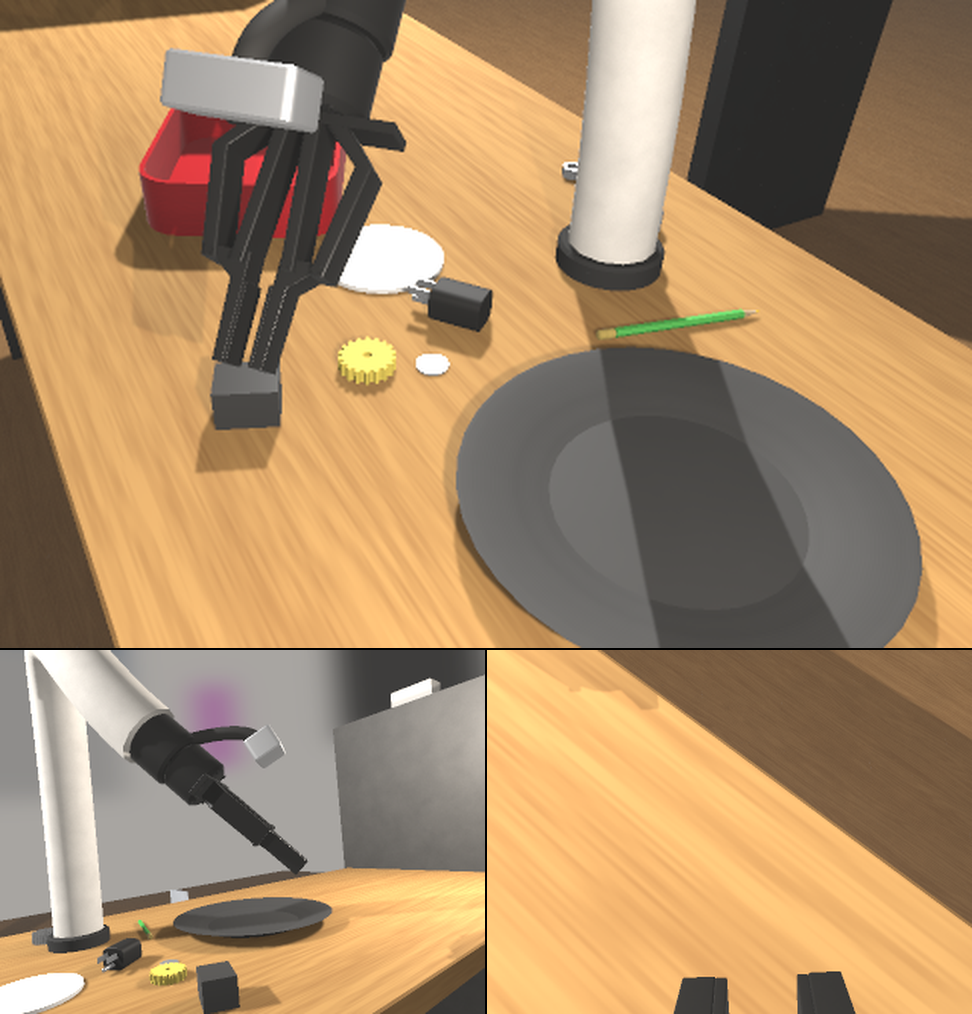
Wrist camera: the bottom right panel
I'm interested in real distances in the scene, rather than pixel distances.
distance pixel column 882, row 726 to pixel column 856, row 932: 80 cm
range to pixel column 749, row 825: 25 cm
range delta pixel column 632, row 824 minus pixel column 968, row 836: -65 cm
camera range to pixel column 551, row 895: 24 cm
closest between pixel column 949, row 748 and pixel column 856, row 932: Pixel column 856, row 932
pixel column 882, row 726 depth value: 98 cm
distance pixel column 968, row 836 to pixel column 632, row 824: 74 cm
